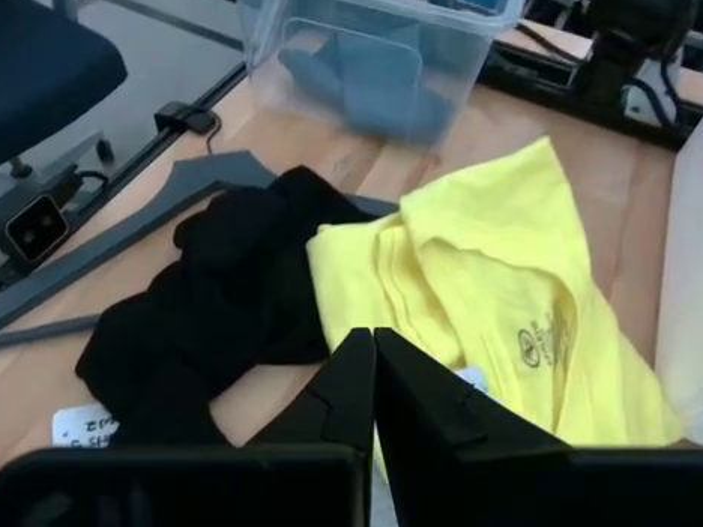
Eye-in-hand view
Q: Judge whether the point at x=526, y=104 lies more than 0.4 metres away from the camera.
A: Yes.
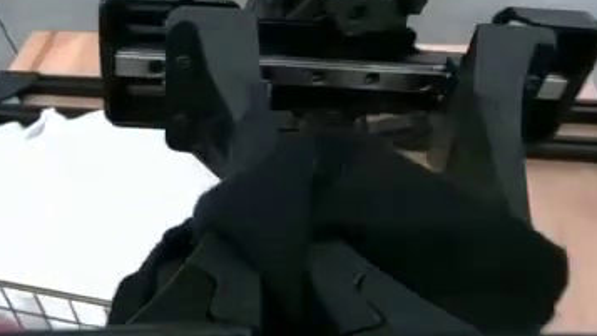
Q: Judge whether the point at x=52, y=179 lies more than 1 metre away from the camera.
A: No.
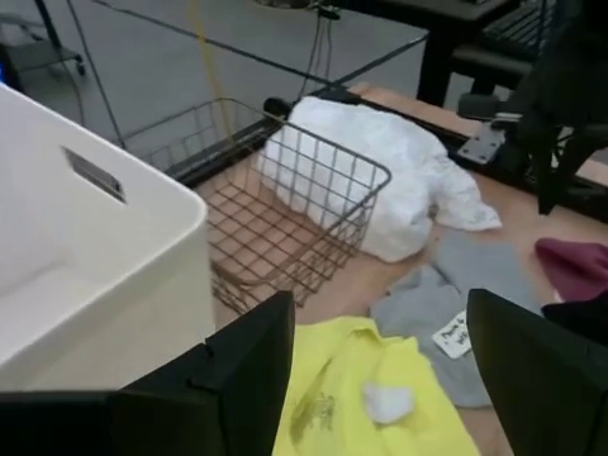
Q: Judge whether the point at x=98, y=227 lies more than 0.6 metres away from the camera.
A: No.
